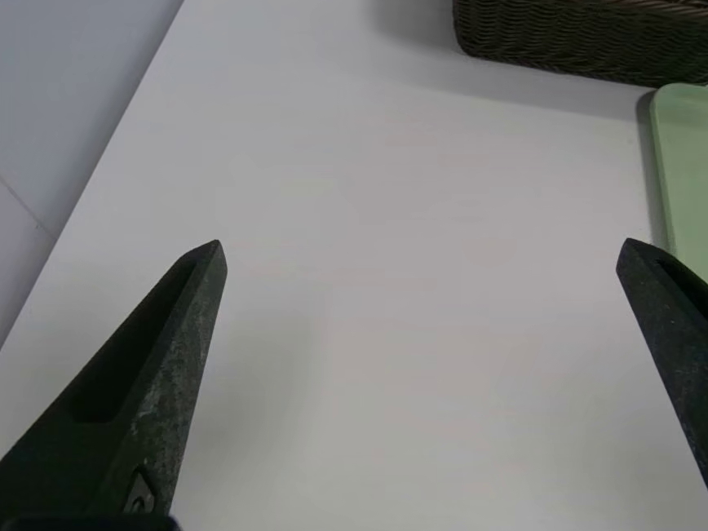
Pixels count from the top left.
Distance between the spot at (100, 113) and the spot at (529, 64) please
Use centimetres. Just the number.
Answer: 36.0
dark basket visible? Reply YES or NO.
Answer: YES
